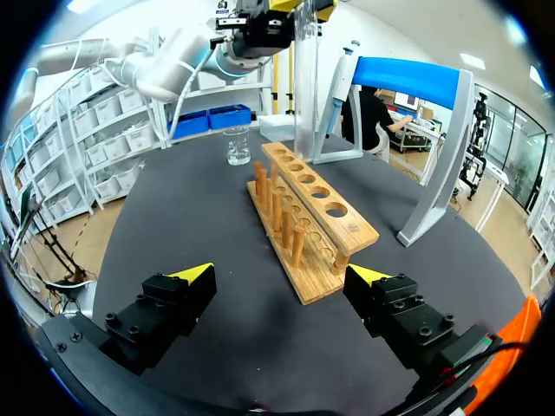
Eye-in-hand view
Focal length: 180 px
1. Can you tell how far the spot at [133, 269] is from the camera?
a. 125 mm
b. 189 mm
b.
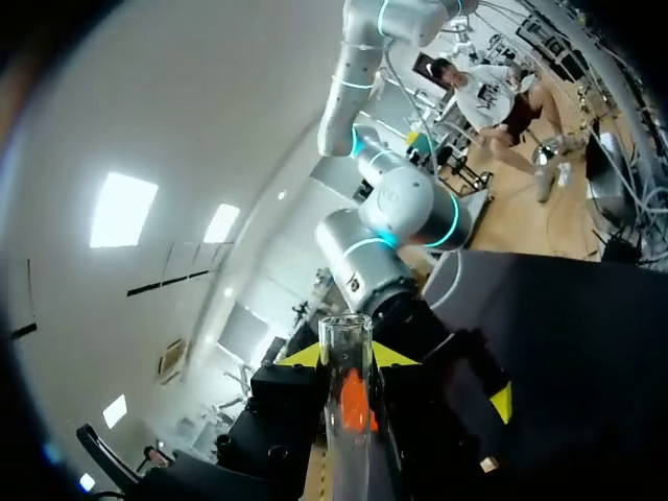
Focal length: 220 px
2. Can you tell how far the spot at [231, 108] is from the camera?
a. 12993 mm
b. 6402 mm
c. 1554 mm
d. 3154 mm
c.
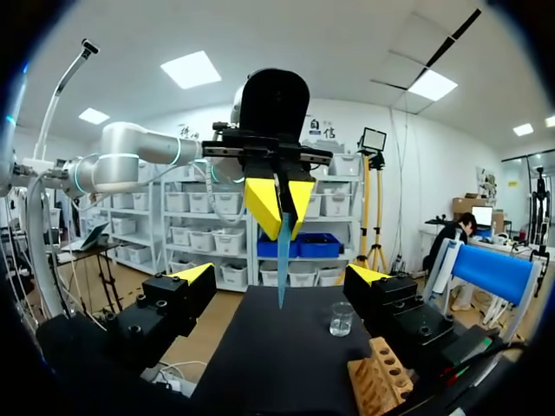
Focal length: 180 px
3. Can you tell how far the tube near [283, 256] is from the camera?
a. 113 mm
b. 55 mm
a.
